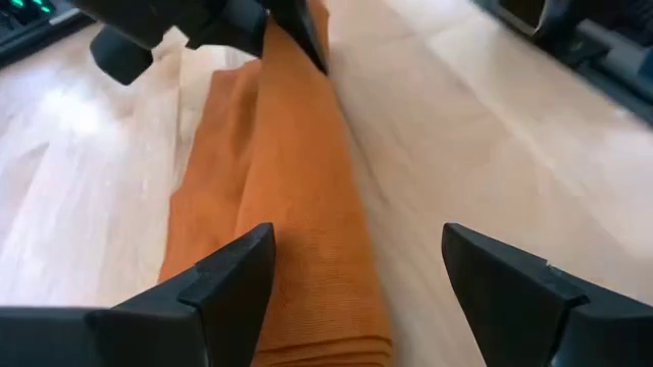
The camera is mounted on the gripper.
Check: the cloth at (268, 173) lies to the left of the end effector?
Yes.
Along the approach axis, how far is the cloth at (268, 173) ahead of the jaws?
Close to 1.6 inches.
